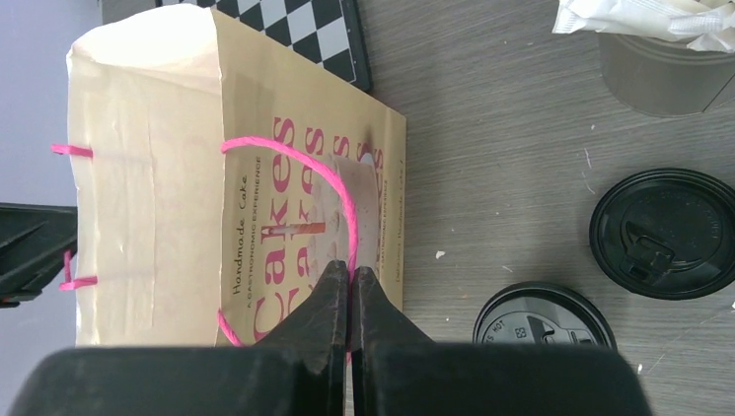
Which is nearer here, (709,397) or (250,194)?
(250,194)

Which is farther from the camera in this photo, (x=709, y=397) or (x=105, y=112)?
(x=709, y=397)

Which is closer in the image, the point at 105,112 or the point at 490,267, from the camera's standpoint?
the point at 105,112

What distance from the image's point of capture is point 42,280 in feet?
0.99

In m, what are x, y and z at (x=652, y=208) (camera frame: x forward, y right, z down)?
(0.307, 0.204, 0.001)

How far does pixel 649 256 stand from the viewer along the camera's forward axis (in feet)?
0.99

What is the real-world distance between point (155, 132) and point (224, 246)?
0.279 feet

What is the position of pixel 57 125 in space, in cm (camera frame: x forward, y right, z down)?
(73.0, -53.9, -14.3)

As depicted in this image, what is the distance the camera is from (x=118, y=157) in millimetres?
232

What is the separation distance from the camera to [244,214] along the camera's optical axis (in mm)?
209

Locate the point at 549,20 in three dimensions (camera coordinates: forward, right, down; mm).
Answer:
(368, 154, -159)

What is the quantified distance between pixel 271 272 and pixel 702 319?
1.024 ft

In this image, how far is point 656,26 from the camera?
0.16 m

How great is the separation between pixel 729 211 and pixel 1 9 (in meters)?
0.97

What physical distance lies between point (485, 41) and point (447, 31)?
4.1 centimetres

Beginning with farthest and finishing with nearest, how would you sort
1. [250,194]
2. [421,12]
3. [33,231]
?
1. [421,12]
2. [33,231]
3. [250,194]

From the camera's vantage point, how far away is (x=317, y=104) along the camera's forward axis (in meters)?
0.27

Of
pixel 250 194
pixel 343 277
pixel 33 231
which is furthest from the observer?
pixel 33 231

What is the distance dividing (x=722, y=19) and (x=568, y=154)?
224 millimetres

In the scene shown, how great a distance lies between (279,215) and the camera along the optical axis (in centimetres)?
23.0

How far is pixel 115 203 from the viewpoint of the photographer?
23.3 centimetres

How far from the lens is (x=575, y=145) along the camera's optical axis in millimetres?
356

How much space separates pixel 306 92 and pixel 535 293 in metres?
0.19
